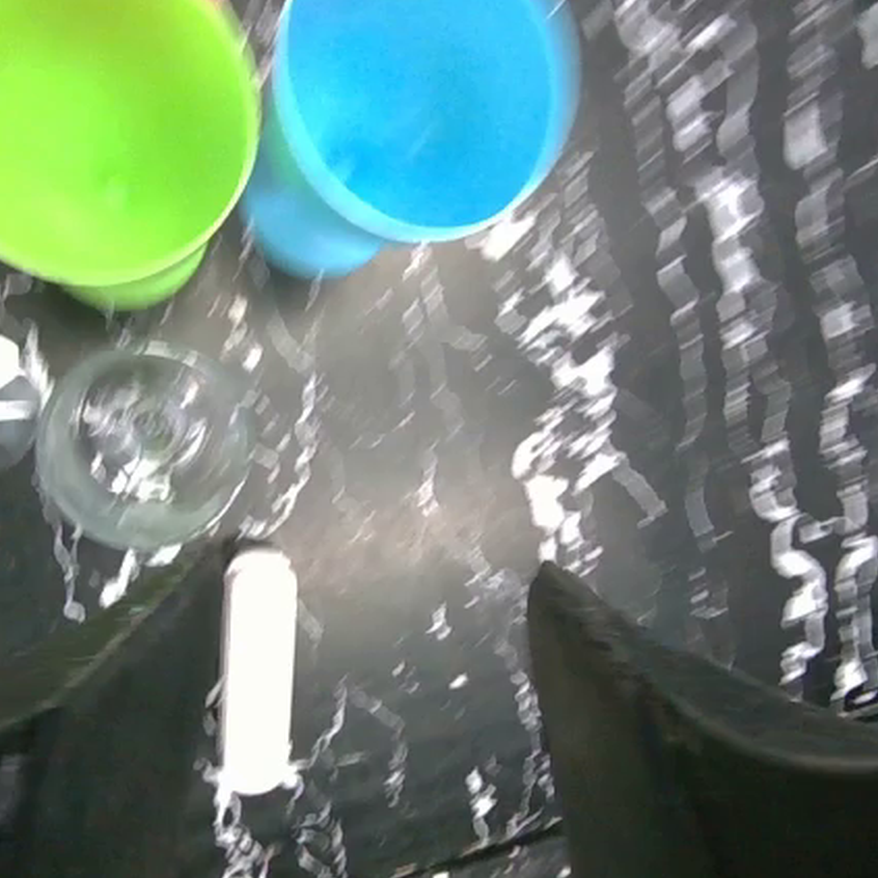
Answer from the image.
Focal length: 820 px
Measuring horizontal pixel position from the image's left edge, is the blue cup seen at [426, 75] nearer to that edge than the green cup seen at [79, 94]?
no
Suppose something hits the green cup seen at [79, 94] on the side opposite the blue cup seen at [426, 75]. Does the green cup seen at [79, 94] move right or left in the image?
right
